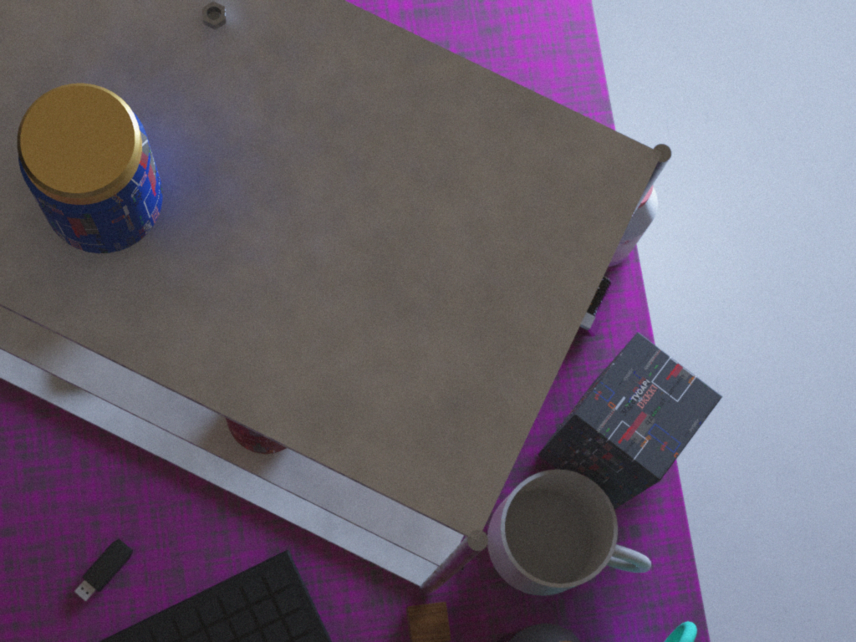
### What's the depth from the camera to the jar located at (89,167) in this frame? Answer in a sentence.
It's roughly 79.0 centimeters from the lens.

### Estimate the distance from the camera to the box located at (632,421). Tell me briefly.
Approximately 112.0 centimeters.

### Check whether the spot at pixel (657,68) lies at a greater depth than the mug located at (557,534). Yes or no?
Yes

